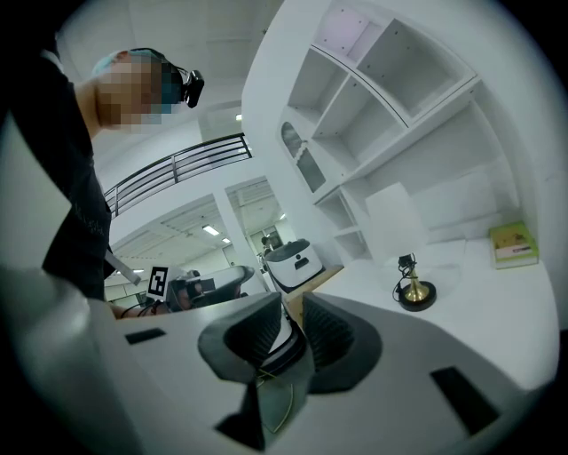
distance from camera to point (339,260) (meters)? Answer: 1.32 m
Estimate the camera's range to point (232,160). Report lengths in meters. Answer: 2.45 m
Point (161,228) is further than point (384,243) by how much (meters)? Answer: 2.04 m
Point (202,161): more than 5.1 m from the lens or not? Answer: nope
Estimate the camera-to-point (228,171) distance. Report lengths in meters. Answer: 2.15 m
